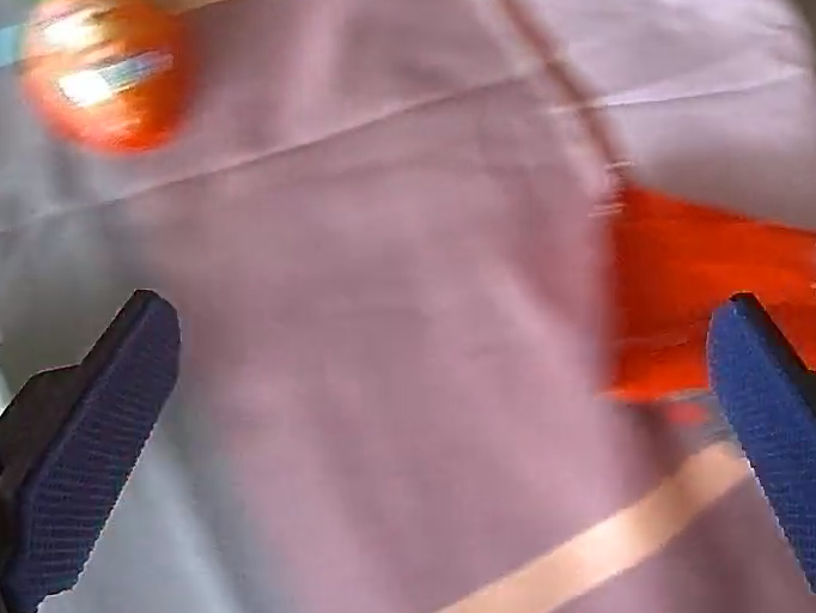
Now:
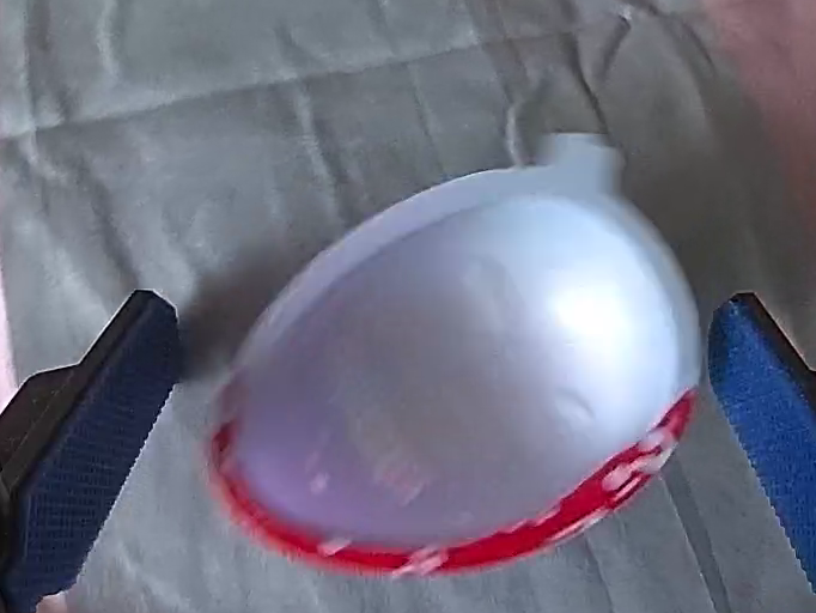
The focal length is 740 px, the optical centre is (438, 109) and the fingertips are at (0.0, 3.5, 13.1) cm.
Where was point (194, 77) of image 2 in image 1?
out of view
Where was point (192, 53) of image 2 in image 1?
out of view
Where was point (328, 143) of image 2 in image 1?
out of view
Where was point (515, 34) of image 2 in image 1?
out of view
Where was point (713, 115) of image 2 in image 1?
[112, 292]
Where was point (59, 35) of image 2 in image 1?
out of view
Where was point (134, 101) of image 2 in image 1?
out of view
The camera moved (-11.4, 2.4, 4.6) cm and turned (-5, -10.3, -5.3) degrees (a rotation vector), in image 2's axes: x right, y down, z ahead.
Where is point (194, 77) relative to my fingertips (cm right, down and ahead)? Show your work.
Same point in image 1: out of view, so can't triangulate
Depth by eye ≈ 14.0 cm
Right of the camera ≈ -4.8 cm
Down from the camera ≈ -0.6 cm
Offset = (right, down, depth) - fingertips = (-4.8, -0.6, 14.0) - (0.0, 3.5, 13.1) = (-4.8, -4.1, 0.9) cm
If I closed now, would that point be between the fingertips? no
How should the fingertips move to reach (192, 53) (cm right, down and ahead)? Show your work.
Same point in image 1: out of view, so can't triangulate
Depth by eye ≈ 14.2 cm
Right of the camera ≈ -4.9 cm
Down from the camera ≈ -1.1 cm
Offset = (right, down, depth) - fingertips = (-4.9, -1.1, 14.2) - (0.0, 3.5, 13.1) = (-4.9, -4.6, 1.1) cm
If I closed now, would that point be between the fingertips? no
